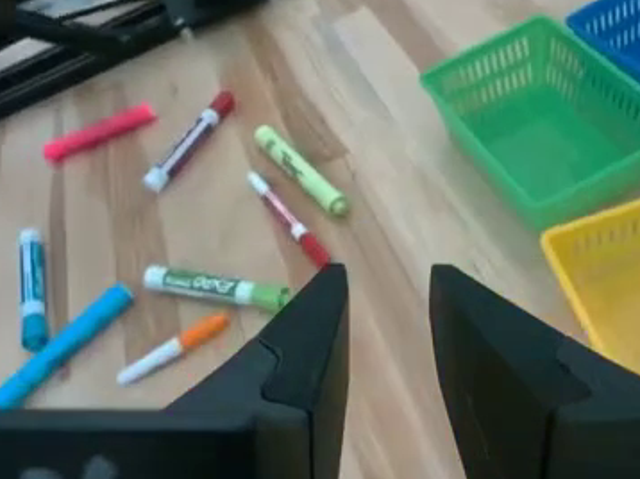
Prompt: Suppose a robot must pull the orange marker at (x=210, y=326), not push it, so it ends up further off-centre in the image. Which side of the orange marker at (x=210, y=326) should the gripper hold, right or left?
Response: Left.

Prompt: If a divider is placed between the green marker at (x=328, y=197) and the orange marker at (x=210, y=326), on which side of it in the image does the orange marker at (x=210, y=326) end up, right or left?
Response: Left.

